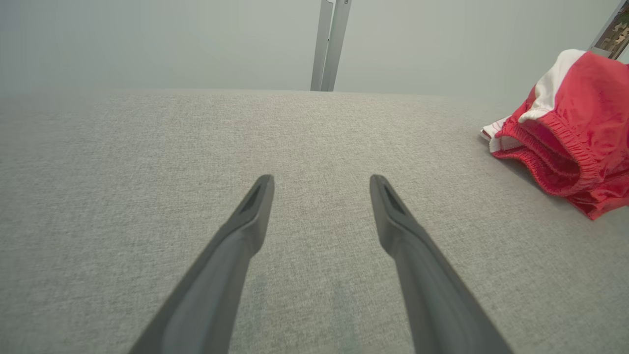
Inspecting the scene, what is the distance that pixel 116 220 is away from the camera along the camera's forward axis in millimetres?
150

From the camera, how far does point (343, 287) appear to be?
0.140 meters

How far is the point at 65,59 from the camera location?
0.471 metres

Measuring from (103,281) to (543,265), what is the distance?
11.59 inches

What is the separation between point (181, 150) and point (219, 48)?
444mm

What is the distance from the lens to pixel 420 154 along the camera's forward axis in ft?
0.846

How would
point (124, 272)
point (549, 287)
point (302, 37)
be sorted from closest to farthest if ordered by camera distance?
point (124, 272), point (549, 287), point (302, 37)

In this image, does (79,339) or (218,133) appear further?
(218,133)

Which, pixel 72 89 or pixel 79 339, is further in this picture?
pixel 72 89

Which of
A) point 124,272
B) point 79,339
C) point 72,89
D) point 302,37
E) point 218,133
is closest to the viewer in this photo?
point 79,339

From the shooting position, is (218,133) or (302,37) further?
(302,37)

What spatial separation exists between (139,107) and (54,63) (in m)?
0.439

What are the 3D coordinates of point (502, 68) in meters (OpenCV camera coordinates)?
(0.662, -0.356, 0.813)

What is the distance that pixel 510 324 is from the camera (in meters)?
0.139

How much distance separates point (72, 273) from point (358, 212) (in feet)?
0.586

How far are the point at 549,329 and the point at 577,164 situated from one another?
0.173 m

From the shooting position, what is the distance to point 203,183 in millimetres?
183

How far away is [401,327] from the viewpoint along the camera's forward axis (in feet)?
0.425

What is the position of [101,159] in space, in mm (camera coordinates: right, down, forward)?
(-174, -9, 189)

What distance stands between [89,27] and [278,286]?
0.644m

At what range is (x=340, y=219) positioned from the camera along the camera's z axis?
176 millimetres

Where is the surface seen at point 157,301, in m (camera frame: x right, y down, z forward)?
(-0.082, 0.069, 0.121)

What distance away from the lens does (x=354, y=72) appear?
693 mm
